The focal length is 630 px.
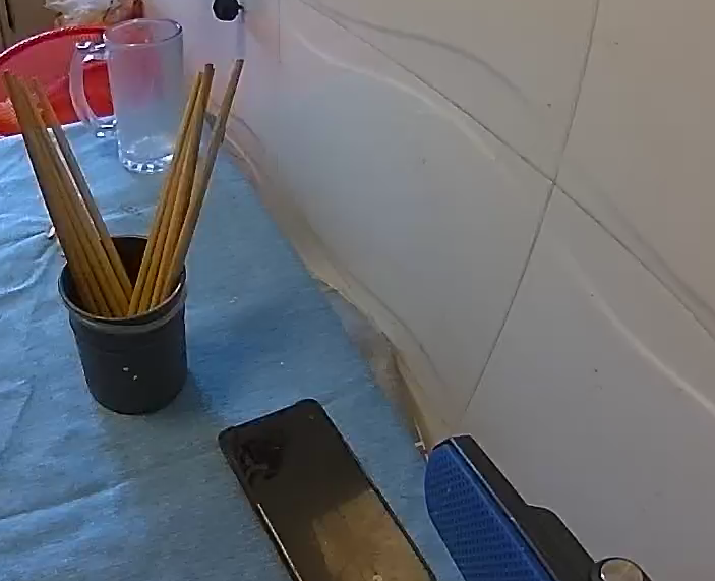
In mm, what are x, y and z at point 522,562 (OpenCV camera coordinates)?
(28, 41, 89)

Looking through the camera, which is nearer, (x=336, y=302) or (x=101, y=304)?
(x=101, y=304)

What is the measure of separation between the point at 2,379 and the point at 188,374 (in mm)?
143

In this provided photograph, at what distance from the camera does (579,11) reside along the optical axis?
346 millimetres

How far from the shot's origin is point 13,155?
2.050 feet

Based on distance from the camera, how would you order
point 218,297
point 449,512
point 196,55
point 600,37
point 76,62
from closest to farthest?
point 449,512, point 600,37, point 218,297, point 76,62, point 196,55

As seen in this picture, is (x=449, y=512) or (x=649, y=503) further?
(x=649, y=503)

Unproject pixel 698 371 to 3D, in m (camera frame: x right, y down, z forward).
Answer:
(0.214, 0.050, 0.340)

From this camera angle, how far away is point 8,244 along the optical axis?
1.690ft

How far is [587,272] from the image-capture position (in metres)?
0.412

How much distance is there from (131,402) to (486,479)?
0.347 meters

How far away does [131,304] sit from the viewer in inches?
15.61

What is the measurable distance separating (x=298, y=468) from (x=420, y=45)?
0.346 m

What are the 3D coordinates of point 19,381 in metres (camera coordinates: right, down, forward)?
(-0.246, 0.071, 0.411)

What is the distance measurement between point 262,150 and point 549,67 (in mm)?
568

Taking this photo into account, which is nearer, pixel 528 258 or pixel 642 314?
pixel 642 314

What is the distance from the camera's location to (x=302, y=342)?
48.5 cm

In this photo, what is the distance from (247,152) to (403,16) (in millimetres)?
489

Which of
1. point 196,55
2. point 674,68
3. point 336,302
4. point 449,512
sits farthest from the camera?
point 196,55

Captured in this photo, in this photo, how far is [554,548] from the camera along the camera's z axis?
0.089 metres

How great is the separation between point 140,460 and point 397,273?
34.1 centimetres

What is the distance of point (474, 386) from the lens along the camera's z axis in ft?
1.869

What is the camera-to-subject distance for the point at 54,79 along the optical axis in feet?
3.288
